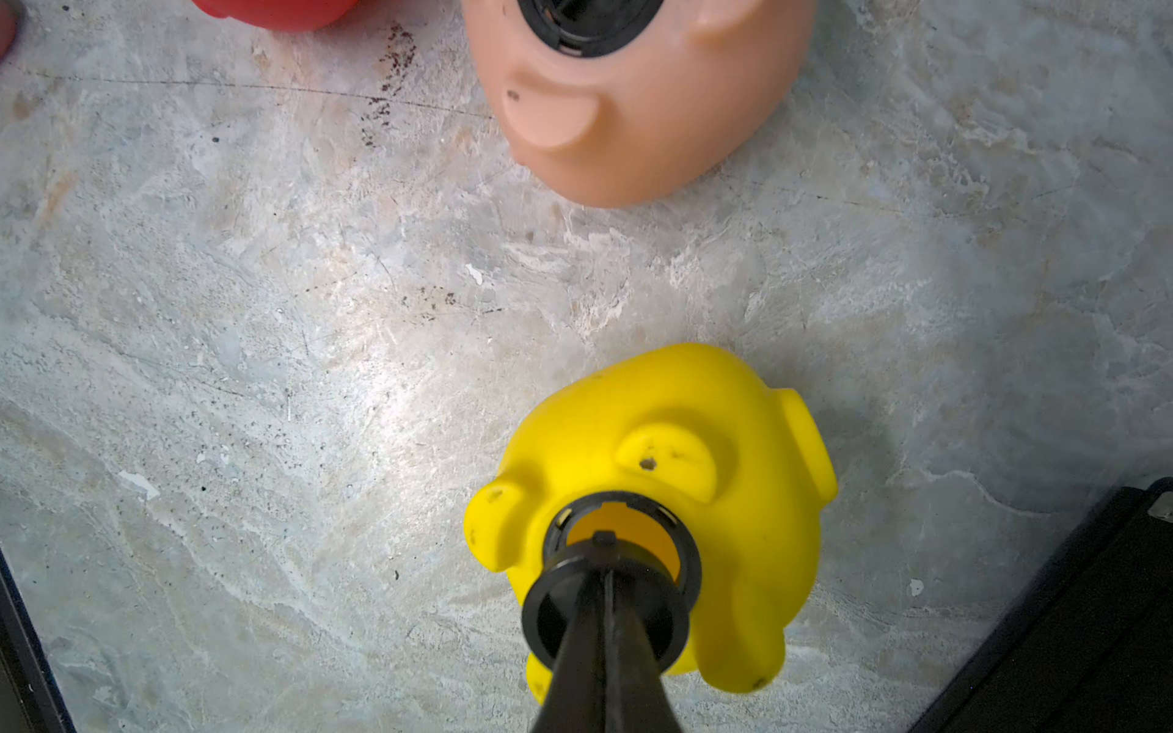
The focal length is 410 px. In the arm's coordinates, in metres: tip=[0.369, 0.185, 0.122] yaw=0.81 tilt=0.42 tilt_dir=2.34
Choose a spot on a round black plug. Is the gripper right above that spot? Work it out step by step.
Round black plug: pixel (553, 609)
Going straight down, the gripper lands at: (594, 453)
Error right in the picture ≈ -0.010 m
Error up in the picture ≈ -0.001 m
Picture right, in the arm's axes = (cos(yaw), sin(yaw)) = (cos(0.81), sin(0.81)) = (0.689, 0.724)
Picture up, in the arm's axes = (-sin(yaw), cos(yaw)) = (-0.724, 0.689)
Move = error right × picture right + error up × picture up = -0.010 × (0.689, 0.724) + (-0.001) × (-0.724, 0.689) = (-0.006, -0.008) m
Goal = tip + move = (0.369, 0.185) + (-0.006, -0.008) = (0.363, 0.177) m
Distance to move = √((-0.006)² + (-0.008)²) = 0.010 m
Lined up (within 0.02 m)? 0.010 < 0.02, so yes
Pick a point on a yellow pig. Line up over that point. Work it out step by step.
Yellow pig: pixel (749, 509)
Going straight down, the gripper lands at: (594, 453)
Error right in the picture ≈ 0.044 m
Error up in the picture ≈ 0.010 m, after correcting for the viewing angle (in raw pixels, the point is below the landing spot)
Picture right, in the arm's axes = (cos(yaw), sin(yaw)) = (cos(0.81), sin(0.81)) = (0.689, 0.724)
Picture up, in the arm's axes = (-sin(yaw), cos(yaw)) = (-0.724, 0.689)
Move = error right × picture right + error up × picture up = 0.044 × (0.689, 0.724) + 0.010 × (-0.724, 0.689) = (0.023, 0.039) m
Goal = tip + move = (0.369, 0.185) + (0.023, 0.039) = (0.392, 0.224) m
Distance to move = √(0.023² + 0.039²) = 0.045 m
Lined up before the move (within 0.02 m)? 0.045 ≥ 0.02, so no
